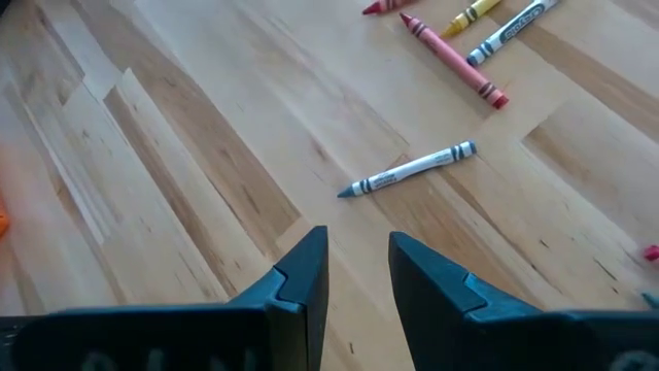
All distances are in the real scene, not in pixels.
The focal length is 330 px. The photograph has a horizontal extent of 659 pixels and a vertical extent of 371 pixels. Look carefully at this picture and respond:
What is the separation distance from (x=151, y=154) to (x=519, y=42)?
298 mm

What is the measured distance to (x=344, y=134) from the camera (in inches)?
9.27

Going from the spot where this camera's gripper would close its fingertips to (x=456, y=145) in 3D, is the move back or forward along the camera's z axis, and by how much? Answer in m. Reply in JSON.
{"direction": "forward", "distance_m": 0.093}

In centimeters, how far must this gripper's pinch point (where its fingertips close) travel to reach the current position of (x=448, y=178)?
11.9

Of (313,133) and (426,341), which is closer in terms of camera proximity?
(426,341)

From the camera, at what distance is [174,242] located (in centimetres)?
27.9

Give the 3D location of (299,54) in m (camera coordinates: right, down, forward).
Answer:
(-0.028, -0.100, 0.254)

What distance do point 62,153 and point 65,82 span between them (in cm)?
7.5

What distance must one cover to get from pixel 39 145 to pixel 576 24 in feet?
1.600

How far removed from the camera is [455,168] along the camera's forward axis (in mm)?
208

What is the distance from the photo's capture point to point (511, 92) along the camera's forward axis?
0.201m

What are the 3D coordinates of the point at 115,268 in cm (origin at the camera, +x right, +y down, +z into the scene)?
(-19.9, 7.5, 30.0)

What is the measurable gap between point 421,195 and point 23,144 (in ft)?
1.411

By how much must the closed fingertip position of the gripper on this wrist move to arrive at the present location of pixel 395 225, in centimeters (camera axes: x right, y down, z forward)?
(2.9, 0.7, 10.9)

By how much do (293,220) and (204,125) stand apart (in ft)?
0.380

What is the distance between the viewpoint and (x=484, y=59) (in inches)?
8.07

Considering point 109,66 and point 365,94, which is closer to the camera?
point 365,94

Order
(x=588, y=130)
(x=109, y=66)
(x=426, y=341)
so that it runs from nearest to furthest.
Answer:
(x=426, y=341) → (x=588, y=130) → (x=109, y=66)

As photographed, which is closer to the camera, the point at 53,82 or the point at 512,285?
the point at 512,285

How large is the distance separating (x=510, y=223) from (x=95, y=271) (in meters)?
0.351

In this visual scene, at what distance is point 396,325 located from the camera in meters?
0.212

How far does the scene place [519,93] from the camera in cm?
19.9

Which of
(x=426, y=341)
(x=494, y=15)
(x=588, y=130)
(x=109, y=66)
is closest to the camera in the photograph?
(x=426, y=341)

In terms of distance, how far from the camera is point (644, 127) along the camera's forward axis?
17.7 centimetres

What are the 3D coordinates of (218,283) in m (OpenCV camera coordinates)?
(-0.091, 0.077, 0.261)

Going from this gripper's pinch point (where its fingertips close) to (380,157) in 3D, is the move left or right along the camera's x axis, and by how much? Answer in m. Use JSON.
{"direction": "right", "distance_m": 0.020}

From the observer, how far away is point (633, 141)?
17.8cm
